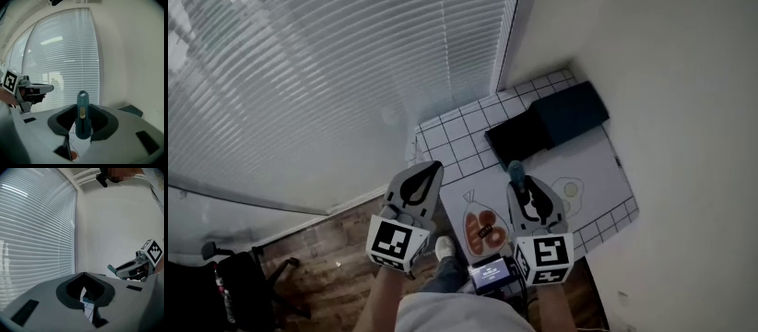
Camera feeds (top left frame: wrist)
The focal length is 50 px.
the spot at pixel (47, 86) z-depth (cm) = 15.8
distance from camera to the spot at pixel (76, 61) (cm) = 42.5
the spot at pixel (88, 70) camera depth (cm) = 42.8
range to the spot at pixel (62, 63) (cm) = 43.1
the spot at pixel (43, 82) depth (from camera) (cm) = 45.7
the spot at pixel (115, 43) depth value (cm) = 35.0
